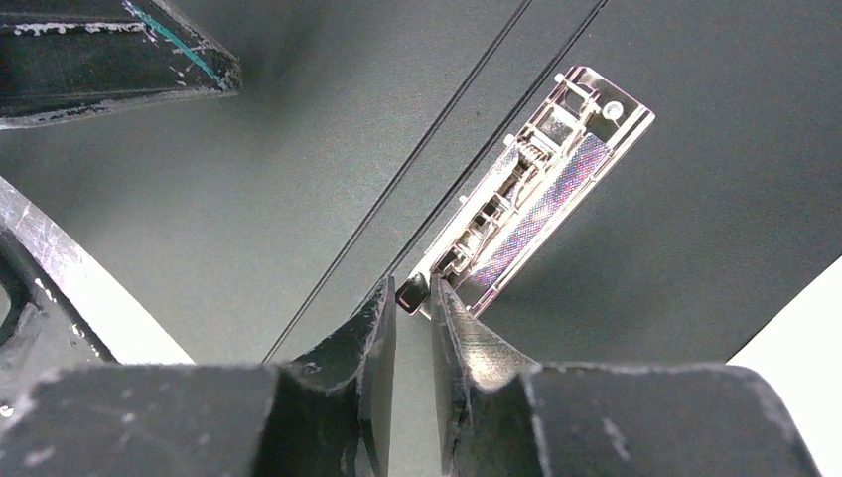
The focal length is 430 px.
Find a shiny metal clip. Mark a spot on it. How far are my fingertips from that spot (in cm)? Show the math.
Where the fingertips would meet: at (414, 288), depth ≈ 15.0 cm
Shiny metal clip: at (589, 121), depth ≈ 13.8 cm
Ahead = object depth - fingertip depth = 13.8 - 15.0 = -1.2 cm
Right of the fingertips ≈ 5.7 cm
Down from the fingertips ≈ -5.5 cm
Distance = √(ahead² + right² + down²) = √((-1.2)² + 5.7² + (-5.5)²) = 8.0 cm
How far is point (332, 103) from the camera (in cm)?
16.8
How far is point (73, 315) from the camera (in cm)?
23.3
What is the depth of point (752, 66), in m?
0.12
